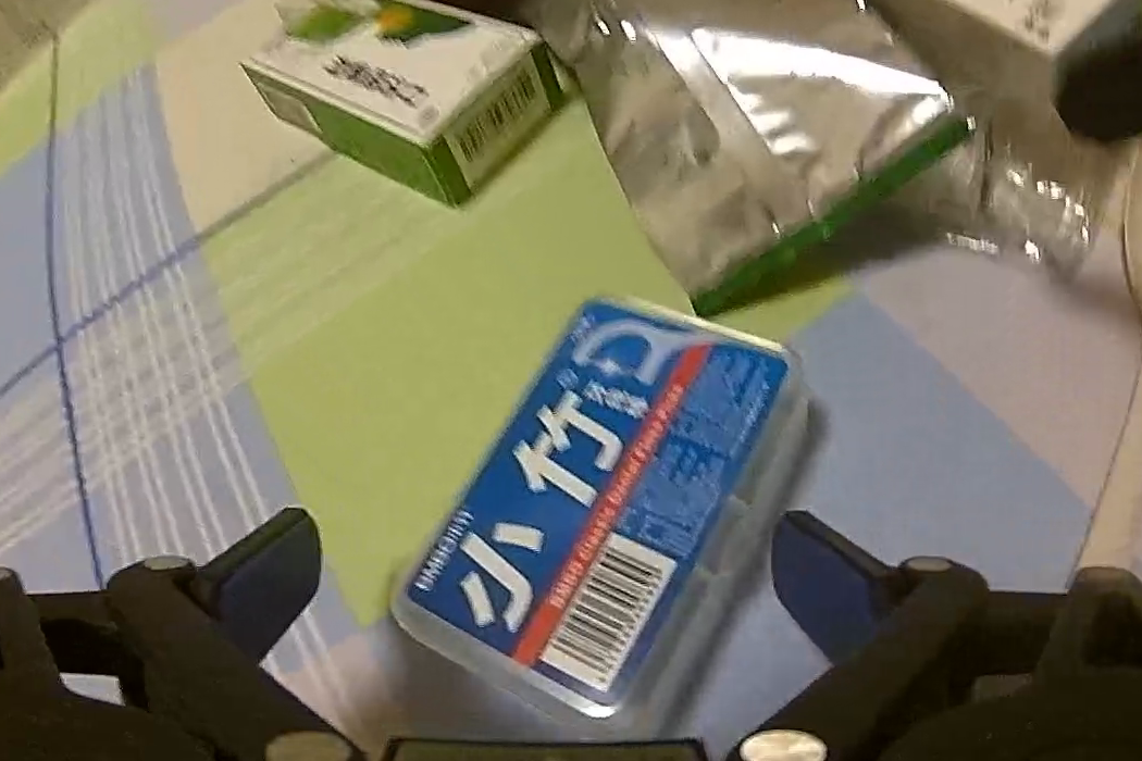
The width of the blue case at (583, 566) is 5.2 centimeters.
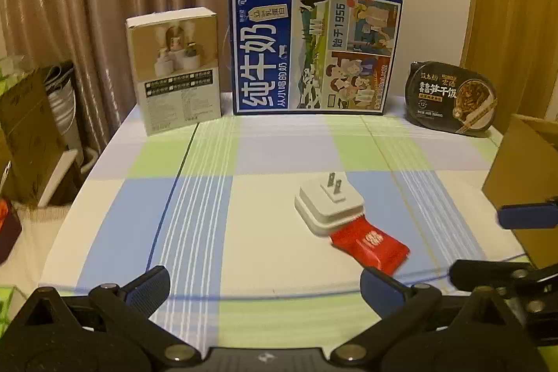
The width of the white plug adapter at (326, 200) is 6.3 centimeters.
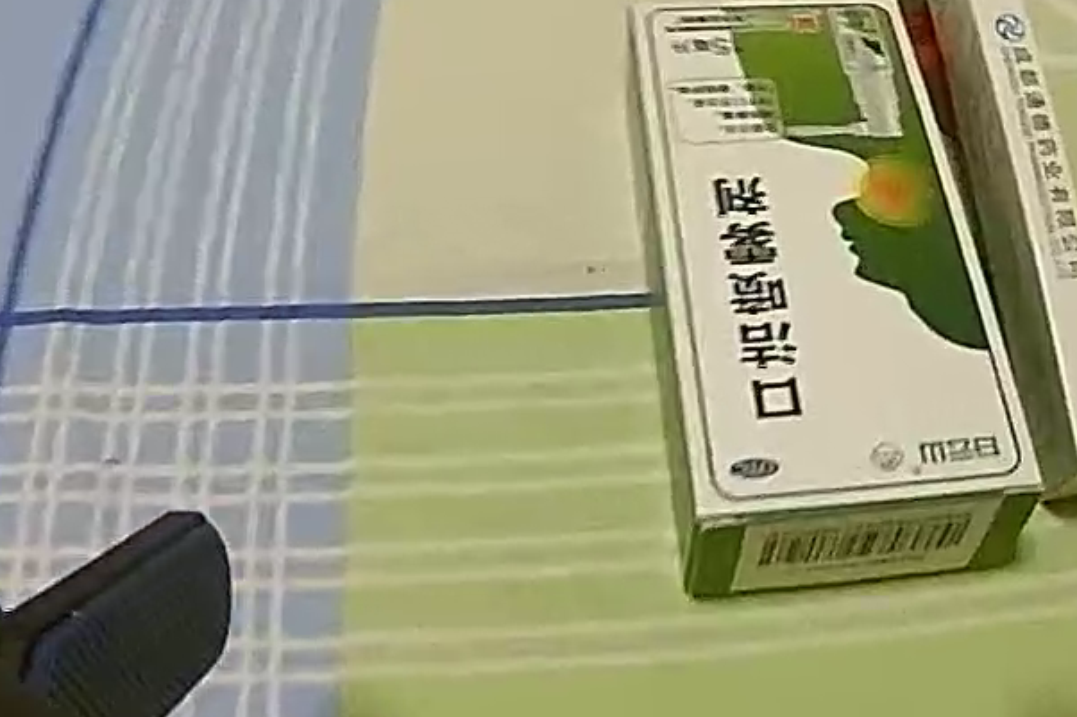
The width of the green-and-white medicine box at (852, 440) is 5.5 centimeters.
